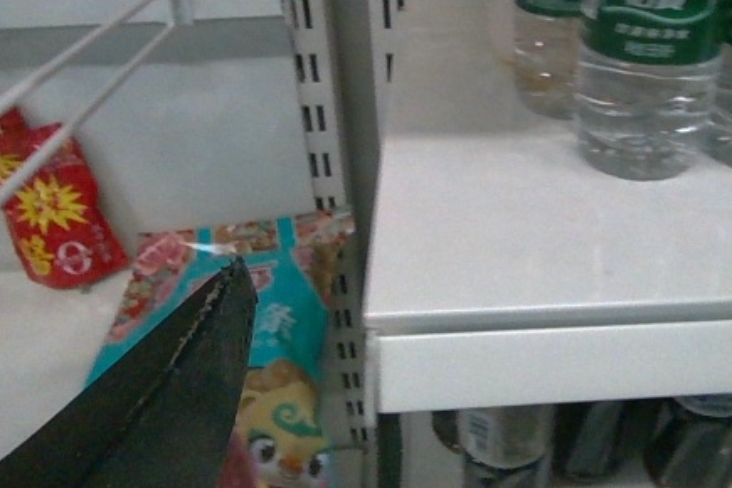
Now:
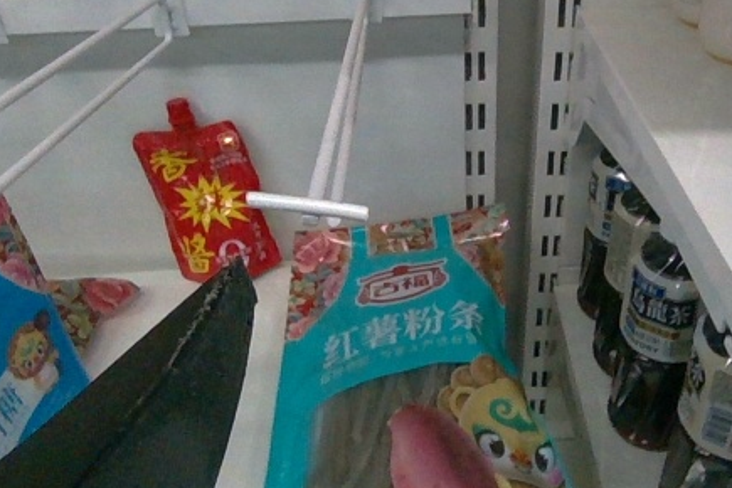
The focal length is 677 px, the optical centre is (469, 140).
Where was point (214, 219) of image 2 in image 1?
[51, 221]
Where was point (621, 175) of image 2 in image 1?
hidden
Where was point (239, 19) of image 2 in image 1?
[46, 22]
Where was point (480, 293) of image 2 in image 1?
[301, 296]
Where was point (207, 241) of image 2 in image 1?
[46, 243]
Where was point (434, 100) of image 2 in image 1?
[270, 102]
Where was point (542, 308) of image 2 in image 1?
hidden
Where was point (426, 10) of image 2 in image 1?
[237, 13]
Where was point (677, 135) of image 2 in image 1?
[409, 139]
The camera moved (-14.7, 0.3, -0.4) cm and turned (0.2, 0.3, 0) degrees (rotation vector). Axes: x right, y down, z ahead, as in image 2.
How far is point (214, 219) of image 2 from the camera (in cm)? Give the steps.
Same point in image 1: (51, 221)
Lens distortion: small
Without the rotation = (51, 221) rotated by (-0.2, -0.3, 0) degrees = (46, 224)
Disparity in x = 46 - 214 = -168 px
Pixels from centre = 46 - 469 = -423 px
Depth = (focal length * move right - pixels from centre * move ahead) / disparity = (677 * (-14.7) - (-423) * (-0.4)) / (-168) = (-9951.9 - 169.2) / (-168) = -10121.1 / (-168) = 60.2 cm
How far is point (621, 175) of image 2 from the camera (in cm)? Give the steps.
Same point in image 1: hidden, so can't triangulate
Estimated depth: about 56.2 cm
